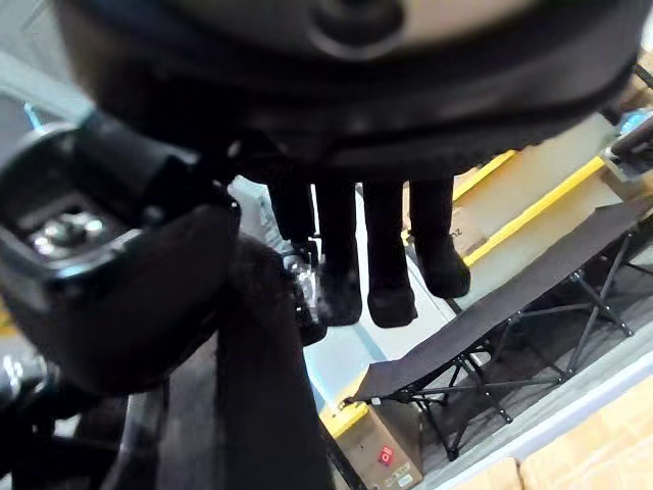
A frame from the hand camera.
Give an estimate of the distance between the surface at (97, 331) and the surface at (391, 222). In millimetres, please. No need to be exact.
84
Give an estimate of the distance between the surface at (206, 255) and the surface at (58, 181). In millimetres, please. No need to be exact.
29
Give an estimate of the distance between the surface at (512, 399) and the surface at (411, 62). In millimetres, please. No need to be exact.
1918
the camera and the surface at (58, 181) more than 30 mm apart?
Yes.
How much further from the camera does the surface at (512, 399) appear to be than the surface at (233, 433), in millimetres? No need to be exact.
1498
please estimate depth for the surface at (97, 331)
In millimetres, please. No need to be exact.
60
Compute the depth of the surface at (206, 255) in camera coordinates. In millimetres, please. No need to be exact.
67
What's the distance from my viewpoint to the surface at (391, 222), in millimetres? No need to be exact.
106
